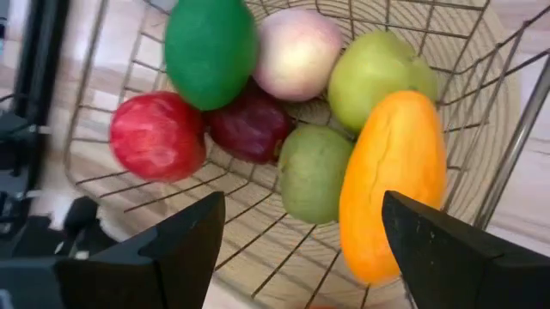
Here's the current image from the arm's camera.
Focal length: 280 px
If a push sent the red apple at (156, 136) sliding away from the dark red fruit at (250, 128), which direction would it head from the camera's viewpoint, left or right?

left

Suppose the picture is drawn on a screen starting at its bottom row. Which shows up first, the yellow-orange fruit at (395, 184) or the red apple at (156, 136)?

the yellow-orange fruit

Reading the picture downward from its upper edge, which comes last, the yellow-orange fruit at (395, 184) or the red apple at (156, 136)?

the yellow-orange fruit

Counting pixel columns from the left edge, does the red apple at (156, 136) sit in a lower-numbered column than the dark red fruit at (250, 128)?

yes

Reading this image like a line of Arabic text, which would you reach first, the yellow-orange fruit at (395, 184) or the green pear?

the yellow-orange fruit

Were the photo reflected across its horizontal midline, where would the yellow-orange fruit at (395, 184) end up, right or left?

right

